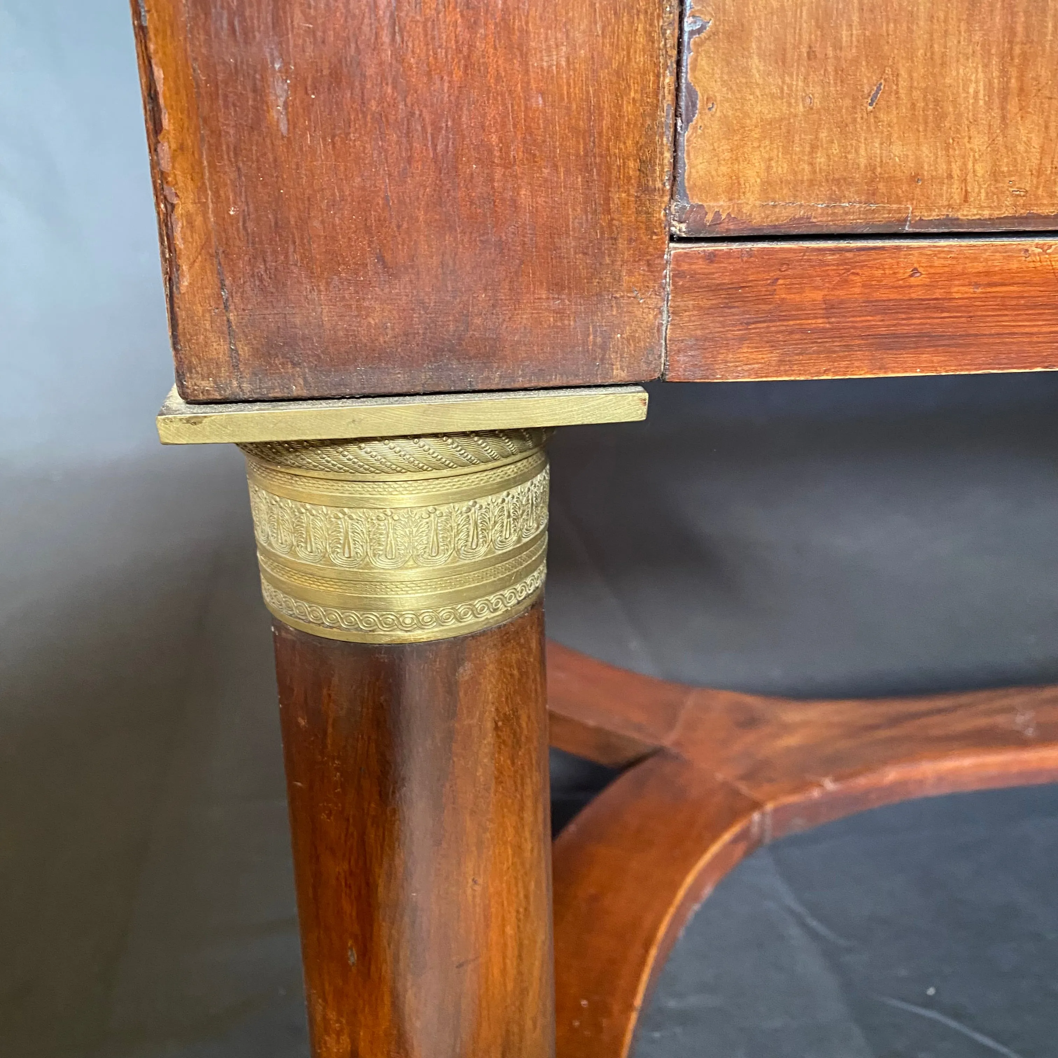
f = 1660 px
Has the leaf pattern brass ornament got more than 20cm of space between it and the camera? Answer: yes
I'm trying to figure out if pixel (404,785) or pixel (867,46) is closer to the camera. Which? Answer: pixel (867,46)
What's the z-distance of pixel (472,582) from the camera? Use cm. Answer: 36.2cm
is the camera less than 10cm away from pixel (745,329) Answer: no
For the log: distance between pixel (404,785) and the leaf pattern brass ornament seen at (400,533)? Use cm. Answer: 6.0cm
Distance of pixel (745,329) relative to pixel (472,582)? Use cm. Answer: 8.3cm
